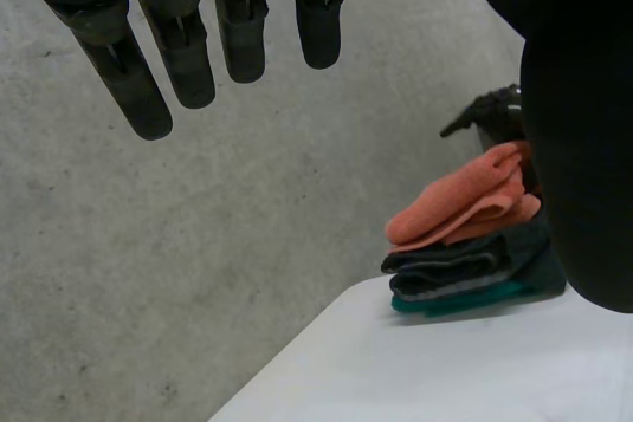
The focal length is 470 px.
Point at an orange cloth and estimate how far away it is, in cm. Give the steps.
Location: (478, 200)
Edge pixels: (452, 174), (473, 237)
Size in the image = √((473 - 452)² + (237 - 174)²) = 66 px
True size ≈ 8.2 cm
Distance from the camera = focal length · true size / size in the image = 470 · 8.2 / 66 = 58.4 cm
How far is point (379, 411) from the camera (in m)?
0.485
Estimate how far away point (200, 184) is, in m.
0.771
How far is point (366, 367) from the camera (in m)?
0.594
